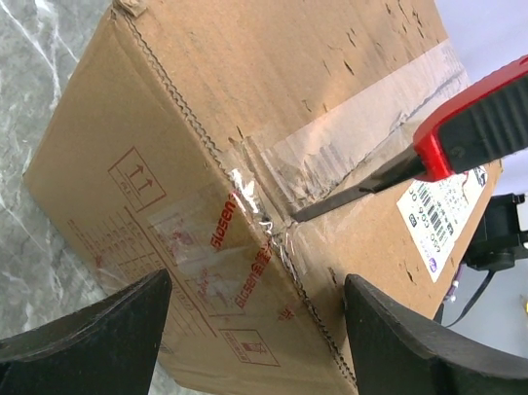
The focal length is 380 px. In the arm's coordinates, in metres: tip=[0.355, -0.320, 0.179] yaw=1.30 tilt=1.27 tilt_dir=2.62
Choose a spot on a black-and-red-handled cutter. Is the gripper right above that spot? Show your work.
Black-and-red-handled cutter: pixel (527, 102)
Spot straight below the gripper: (254, 281)
Offset right in the image ≈ -0.002 m
Offset up in the image ≈ 0.024 m
Image right, in the arm's axes = (cos(yaw), sin(yaw)) = (cos(1.30), sin(1.30)) = (0.267, 0.964)
Image up, in the arm's axes = (-sin(yaw), cos(yaw)) = (-0.964, 0.267)
Move = offset right × image right + offset up × image up = -0.002 × (0.267, 0.964) + 0.024 × (-0.964, 0.267) = (-0.024, 0.004) m
Target = tip + move = (0.355, -0.320) + (-0.024, 0.004) = (0.331, -0.316) m
Distance to move = √((-0.024)² + 0.004²) = 0.024 m
Lined up (within 0.02 m)? 0.024 ≥ 0.02, so no
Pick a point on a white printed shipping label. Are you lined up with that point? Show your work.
White printed shipping label: pixel (436, 209)
Spot straight below the gripper: (254, 281)
Offset right in the image ≈ 0.111 m
Offset up in the image ≈ 0.052 m
Image right, in the arm's axes = (cos(yaw), sin(yaw)) = (cos(1.30), sin(1.30)) = (0.267, 0.964)
Image up, in the arm's axes = (-sin(yaw), cos(yaw)) = (-0.964, 0.267)
Move = offset right × image right + offset up × image up = 0.111 × (0.267, 0.964) + 0.052 × (-0.964, 0.267) = (-0.020, 0.121) m
Target = tip + move = (0.355, -0.320) + (-0.020, 0.121) = (0.335, -0.199) m
Distance to move = √((-0.020)² + 0.121²) = 0.123 m
Lined up (within 0.02 m)? 0.123 ≥ 0.02, so no
